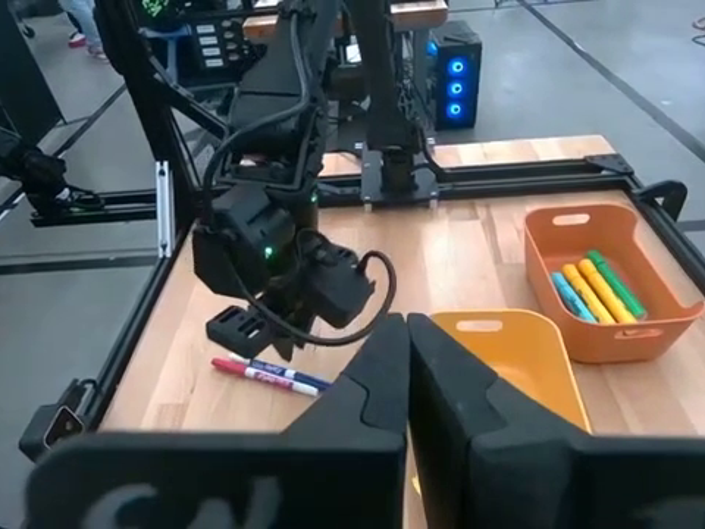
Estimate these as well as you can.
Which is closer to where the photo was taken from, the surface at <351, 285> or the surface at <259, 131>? The surface at <259, 131>.
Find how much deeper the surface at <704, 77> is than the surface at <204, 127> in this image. 224.6 centimeters.
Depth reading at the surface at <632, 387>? 49.4 centimeters.
